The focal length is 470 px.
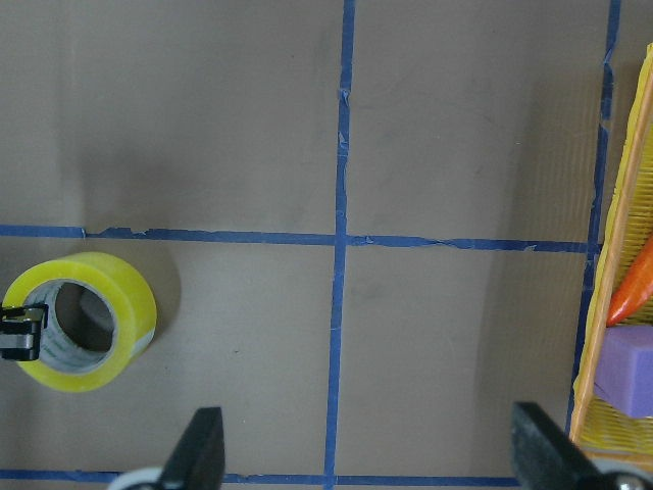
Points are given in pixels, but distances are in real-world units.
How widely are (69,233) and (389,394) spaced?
0.332m

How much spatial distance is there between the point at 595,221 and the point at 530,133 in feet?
0.340

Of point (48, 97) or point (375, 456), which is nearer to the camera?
point (48, 97)

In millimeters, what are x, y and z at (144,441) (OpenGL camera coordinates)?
(-182, -193, -454)

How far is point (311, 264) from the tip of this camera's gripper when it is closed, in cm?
28.1

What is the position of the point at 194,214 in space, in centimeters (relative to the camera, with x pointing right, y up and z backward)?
(-12.5, 2.4, -42.7)

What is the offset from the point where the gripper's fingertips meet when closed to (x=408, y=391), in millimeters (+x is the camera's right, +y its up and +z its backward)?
(62, -84, -295)

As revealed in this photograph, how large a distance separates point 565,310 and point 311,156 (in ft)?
0.923

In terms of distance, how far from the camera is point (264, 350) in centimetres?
44.6

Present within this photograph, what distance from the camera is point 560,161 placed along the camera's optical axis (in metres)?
0.431

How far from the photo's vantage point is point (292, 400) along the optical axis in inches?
17.82

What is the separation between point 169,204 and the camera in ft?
1.396

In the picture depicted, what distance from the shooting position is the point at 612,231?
14.73 inches

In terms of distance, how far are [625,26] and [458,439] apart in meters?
0.413

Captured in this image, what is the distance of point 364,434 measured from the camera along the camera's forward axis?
1.506 ft

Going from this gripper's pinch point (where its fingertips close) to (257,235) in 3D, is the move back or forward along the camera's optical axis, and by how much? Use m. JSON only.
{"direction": "forward", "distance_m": 0.272}

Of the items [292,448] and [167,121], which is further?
[292,448]

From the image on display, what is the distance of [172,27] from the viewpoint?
0.405 meters

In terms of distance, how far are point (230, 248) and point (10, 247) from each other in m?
0.199

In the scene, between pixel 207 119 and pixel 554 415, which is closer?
pixel 207 119

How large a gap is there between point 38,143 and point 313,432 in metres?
0.366

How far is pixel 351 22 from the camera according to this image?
41.0 centimetres

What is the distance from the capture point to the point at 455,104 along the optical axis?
422 mm

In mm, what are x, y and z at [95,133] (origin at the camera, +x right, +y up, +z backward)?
(-209, 96, -415)

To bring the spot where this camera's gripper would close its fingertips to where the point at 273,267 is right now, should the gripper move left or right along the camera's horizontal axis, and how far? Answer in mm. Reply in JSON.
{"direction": "left", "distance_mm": 65}
